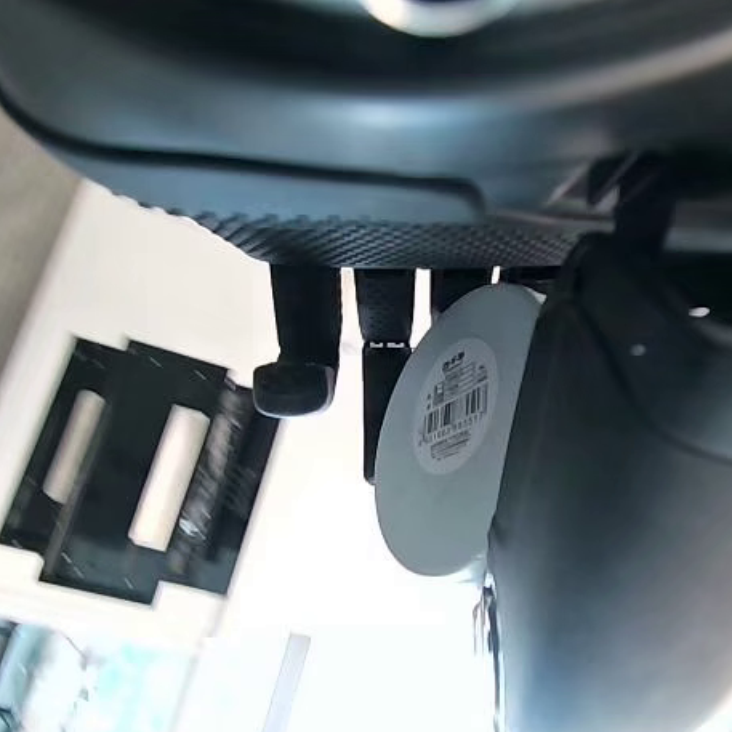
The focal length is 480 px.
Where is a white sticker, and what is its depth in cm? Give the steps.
Location: (460, 390)
Opposite edges: (435, 472), (476, 339)
Size in pixels = √((476 − 435)² + (472 − 339)²) = 139 px
True size ≈ 2.9 cm
Depth = focal length × true size ÷ size in pixels = 480 × 2.9 ÷ 139 = 10.0 cm
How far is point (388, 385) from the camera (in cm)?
15.4
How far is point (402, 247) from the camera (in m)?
0.087
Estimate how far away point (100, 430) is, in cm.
103.8
